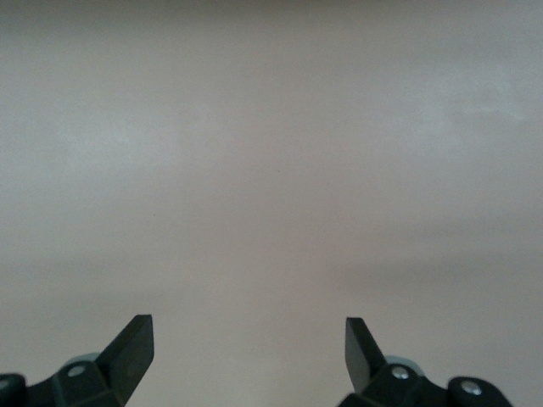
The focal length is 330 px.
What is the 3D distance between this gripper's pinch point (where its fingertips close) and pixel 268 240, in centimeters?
39.0

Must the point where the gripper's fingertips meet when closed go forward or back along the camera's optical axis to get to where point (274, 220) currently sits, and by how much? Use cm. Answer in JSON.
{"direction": "forward", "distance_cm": 38.6}

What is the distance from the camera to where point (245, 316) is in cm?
57.0

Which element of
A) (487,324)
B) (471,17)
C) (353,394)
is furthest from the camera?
(487,324)

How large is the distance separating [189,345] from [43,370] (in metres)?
0.275

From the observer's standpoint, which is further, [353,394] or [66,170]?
[66,170]

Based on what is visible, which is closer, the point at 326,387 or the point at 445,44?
the point at 445,44

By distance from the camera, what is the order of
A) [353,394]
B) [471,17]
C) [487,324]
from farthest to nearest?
[487,324] → [471,17] → [353,394]

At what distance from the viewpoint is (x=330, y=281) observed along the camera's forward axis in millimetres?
558

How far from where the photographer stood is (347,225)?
1.794ft

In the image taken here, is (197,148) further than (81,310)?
No

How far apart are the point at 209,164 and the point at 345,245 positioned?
0.868 ft

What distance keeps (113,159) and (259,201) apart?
25.3 cm

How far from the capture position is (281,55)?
0.519 metres

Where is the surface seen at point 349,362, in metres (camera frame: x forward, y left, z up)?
(0.138, -0.032, -0.067)

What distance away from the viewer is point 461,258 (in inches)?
21.52

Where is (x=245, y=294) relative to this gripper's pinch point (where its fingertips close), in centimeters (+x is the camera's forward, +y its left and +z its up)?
(40.2, 3.7, -9.5)

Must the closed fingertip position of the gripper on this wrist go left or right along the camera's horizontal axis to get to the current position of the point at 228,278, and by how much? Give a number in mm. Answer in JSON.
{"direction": "left", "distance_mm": 66}

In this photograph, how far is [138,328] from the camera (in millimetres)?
135

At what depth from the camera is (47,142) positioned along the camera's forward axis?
0.544 m

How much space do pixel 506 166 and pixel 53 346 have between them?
33.12 inches

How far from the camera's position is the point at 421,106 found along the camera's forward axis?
0.522 m

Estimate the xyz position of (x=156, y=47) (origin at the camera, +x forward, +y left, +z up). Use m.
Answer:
(0.522, 0.188, 0.253)

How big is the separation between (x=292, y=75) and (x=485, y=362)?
58.8cm

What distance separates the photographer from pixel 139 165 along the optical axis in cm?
54.5

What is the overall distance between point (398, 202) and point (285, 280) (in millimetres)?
229

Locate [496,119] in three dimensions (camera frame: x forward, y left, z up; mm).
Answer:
(521, -358, 138)
